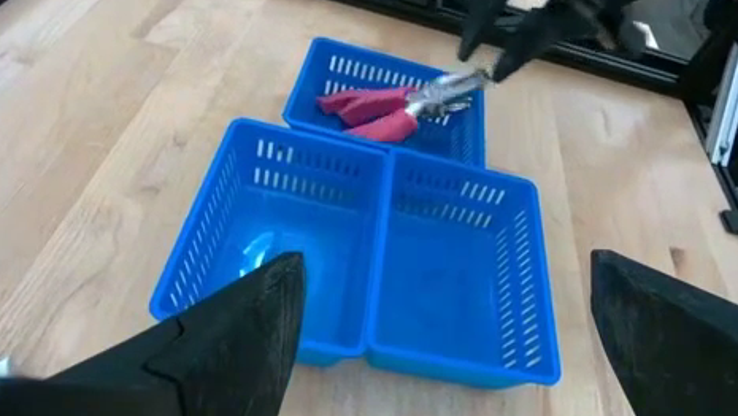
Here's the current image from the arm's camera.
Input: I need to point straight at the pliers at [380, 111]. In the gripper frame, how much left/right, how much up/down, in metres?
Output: 0.024m to the left, 0.037m down
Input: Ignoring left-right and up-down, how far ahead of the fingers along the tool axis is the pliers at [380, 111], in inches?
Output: 12.4in
